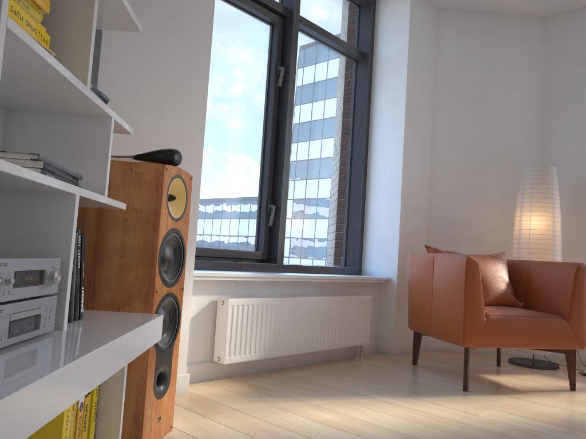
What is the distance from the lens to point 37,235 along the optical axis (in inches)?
48.7

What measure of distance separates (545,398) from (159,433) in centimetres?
221

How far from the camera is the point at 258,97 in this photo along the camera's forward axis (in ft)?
11.7

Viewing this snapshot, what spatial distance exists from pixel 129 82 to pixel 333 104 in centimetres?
216

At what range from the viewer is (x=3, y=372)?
80cm

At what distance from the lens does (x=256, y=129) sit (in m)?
3.54

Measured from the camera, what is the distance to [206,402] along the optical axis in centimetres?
241

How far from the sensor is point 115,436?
4.62ft

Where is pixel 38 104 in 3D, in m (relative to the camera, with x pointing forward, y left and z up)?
(1.39, 0.70, 0.31)

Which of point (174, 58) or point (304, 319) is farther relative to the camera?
point (304, 319)

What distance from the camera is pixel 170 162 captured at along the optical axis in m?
1.87

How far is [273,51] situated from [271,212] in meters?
1.16

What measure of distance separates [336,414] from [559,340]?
1.61 m

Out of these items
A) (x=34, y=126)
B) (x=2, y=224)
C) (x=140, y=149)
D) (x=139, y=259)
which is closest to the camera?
(x=2, y=224)

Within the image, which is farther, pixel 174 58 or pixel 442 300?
pixel 442 300

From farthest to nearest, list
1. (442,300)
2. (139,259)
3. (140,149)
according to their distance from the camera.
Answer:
(442,300), (140,149), (139,259)

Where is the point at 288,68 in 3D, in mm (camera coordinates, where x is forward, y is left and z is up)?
(3620, 35, 1076)

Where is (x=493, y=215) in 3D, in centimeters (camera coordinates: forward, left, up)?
(438, -173, 3)

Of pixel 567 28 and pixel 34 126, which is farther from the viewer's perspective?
pixel 567 28

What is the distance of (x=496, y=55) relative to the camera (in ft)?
14.7

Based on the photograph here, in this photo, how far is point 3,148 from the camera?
1.45 m

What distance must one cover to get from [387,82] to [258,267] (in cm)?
199

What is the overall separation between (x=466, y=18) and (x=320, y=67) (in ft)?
4.96
